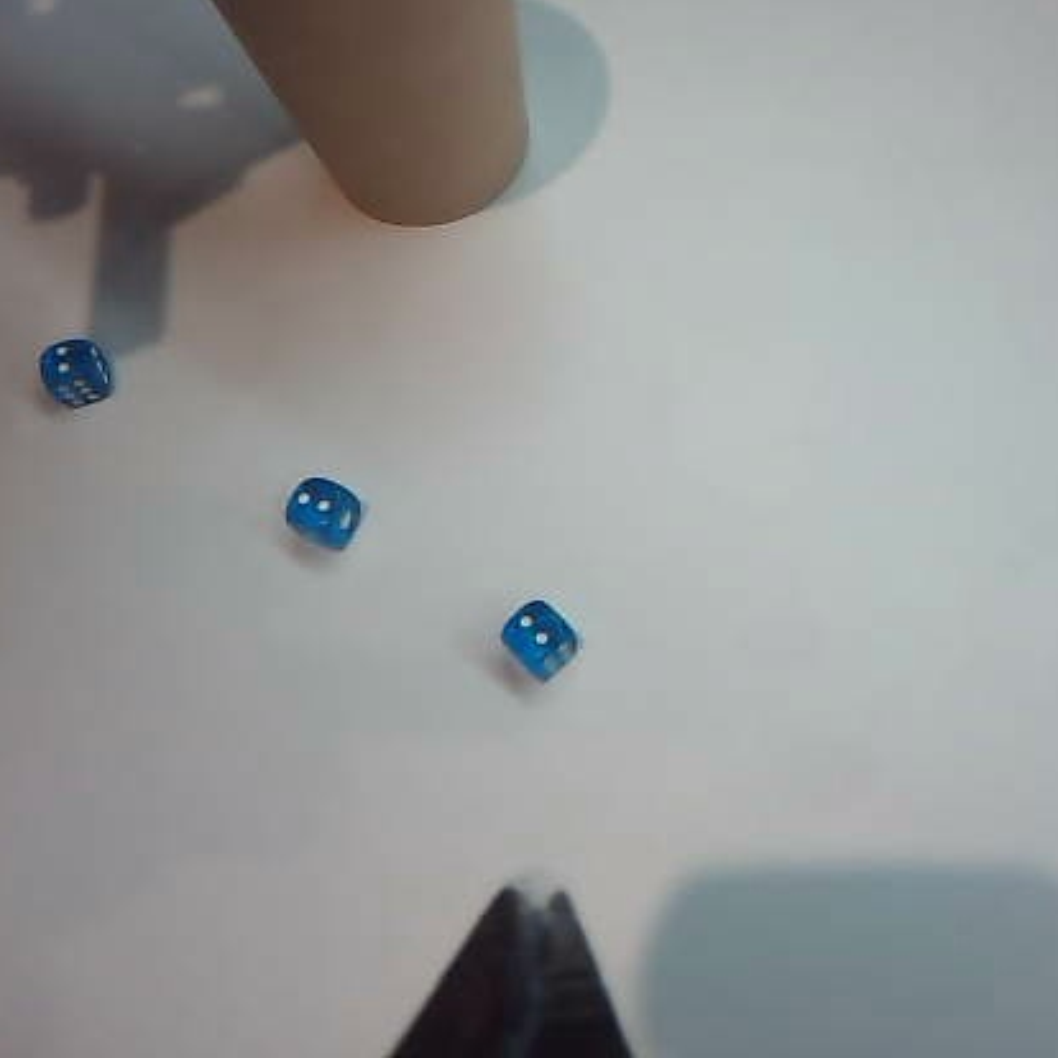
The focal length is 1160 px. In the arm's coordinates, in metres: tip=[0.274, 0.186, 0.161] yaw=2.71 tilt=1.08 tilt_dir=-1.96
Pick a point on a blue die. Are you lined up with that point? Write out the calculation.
Blue die: at (537, 635)
Spot straight below the gripper: (652, 1016)
Error right in the picture: about -0.023 m
Error up in the picture: about 0.067 m
Picture right, in the arm's axes = (cos(yaw), sin(yaw)) = (cos(2.71), sin(2.71)) = (-0.908, 0.418)
Picture up, in the arm's axes = (-sin(yaw), cos(yaw)) = (-0.418, -0.908)
Move = error right * picture right + error up * picture up = -0.023 * (-0.908, 0.418) + 0.067 * (-0.418, -0.908) = (-0.007, -0.070) m
New position = tip + move = (0.274, 0.186) + (-0.007, -0.070) = (0.267, 0.116) m
Length of the move = sqrt((-0.007)^2 + (-0.070)^2) = 0.070 m
Lined up (within 0.02 m)? 0.070 >= 0.02, so no
